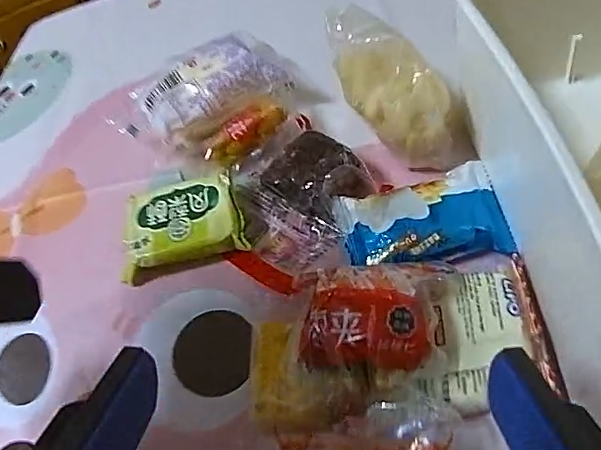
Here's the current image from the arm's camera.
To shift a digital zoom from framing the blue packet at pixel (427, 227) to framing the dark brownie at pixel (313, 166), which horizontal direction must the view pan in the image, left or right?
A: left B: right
A
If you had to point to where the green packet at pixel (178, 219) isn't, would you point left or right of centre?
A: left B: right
B
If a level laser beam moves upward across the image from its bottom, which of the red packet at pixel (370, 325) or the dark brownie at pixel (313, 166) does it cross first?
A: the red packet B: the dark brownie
A
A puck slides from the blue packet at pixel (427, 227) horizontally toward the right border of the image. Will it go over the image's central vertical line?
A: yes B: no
B
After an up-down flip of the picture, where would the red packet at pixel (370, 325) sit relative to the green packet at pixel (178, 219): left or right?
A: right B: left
A
